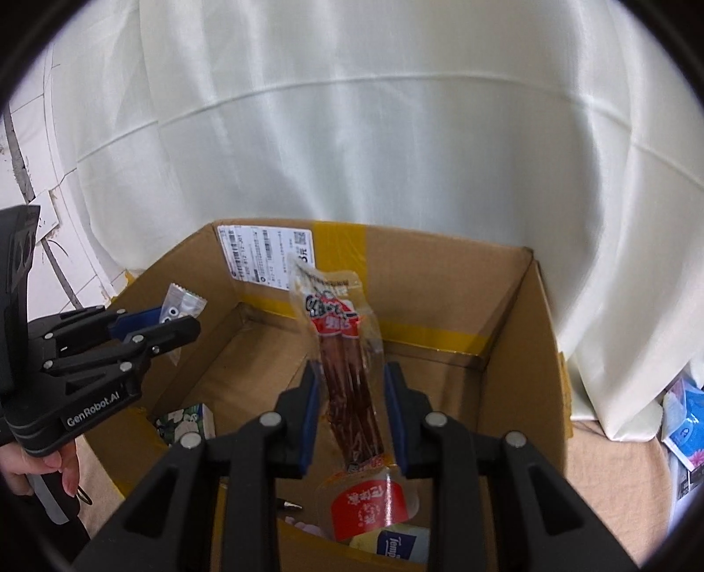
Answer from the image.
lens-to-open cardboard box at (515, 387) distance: 15.7 centimetres
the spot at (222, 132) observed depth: 19.0 centimetres
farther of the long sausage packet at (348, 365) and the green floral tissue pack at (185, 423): the green floral tissue pack
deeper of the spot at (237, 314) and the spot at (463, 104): the spot at (237, 314)
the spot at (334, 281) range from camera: 13.4 centimetres
